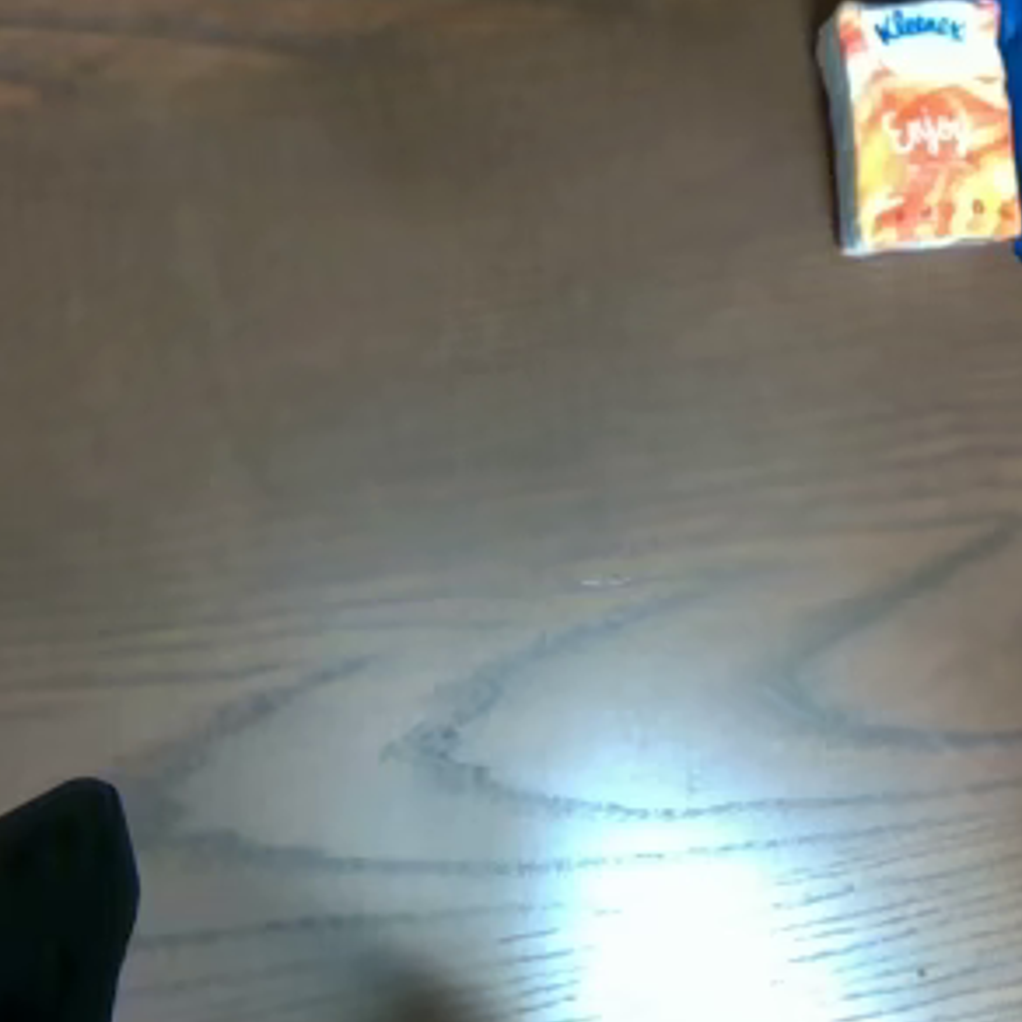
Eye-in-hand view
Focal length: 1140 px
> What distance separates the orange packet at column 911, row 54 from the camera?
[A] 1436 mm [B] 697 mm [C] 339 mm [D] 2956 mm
[C] 339 mm
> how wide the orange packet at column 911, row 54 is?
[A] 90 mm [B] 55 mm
[B] 55 mm
